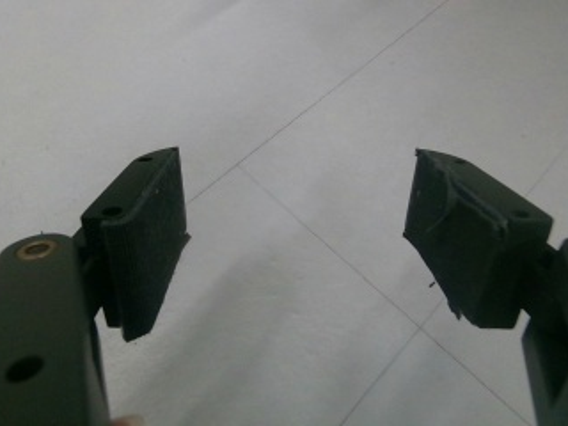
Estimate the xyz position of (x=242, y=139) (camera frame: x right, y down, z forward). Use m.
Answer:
(-0.018, -0.032, 0.166)

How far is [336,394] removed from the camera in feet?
0.396

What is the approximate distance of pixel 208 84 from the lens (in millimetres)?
181

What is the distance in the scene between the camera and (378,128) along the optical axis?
17.0 cm

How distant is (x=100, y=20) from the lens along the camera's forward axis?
0.657 feet

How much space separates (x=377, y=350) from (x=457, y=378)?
0.085 ft

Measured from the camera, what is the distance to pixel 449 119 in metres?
0.172

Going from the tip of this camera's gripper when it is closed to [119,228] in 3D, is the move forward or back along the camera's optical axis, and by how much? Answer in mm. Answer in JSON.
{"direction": "back", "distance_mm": 39}

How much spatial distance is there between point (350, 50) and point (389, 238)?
0.332 feet

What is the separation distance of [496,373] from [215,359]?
0.090m

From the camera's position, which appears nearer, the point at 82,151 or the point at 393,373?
the point at 393,373

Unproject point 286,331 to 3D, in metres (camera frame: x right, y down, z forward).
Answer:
(0.001, 0.040, 0.130)

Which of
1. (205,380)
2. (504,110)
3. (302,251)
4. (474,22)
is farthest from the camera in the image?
(474,22)

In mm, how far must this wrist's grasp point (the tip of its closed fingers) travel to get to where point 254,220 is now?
43

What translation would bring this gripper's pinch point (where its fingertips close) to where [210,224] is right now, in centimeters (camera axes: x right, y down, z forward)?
(-3.0, 0.9, 3.9)

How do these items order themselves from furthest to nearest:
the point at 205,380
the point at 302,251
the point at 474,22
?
the point at 474,22 → the point at 302,251 → the point at 205,380

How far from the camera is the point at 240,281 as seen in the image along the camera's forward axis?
0.137m

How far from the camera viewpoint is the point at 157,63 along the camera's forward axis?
187 mm

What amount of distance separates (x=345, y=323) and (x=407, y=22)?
16.0cm

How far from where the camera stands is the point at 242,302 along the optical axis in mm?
134

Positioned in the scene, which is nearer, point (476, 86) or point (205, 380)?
point (205, 380)

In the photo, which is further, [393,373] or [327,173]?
[327,173]

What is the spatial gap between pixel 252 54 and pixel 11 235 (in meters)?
0.133

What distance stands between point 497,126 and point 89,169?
17.6cm

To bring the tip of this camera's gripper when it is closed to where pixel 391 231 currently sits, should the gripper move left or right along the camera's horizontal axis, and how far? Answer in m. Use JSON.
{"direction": "right", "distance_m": 0.039}

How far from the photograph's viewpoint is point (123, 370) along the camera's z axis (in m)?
0.122

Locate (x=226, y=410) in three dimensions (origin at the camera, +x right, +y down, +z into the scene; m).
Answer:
(-0.018, 0.061, 0.118)
